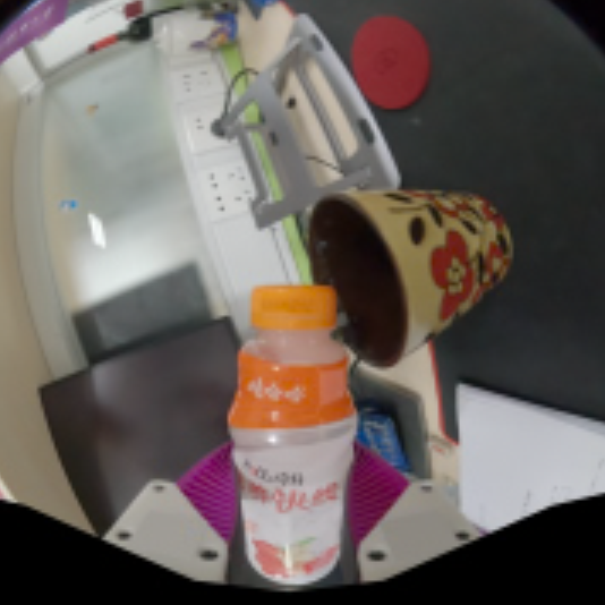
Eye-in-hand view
[request] At which pixel can you see the brown patterned cup, and how far away, in centimeters? Answer absent if you can't see it.
[reply] (426, 263), 10.8cm
[request] Point to a small white bottle. Answer absent if you can't see it.
[reply] (283, 419)
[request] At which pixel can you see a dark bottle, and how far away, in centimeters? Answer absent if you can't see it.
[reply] absent
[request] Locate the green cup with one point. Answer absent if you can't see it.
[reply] absent
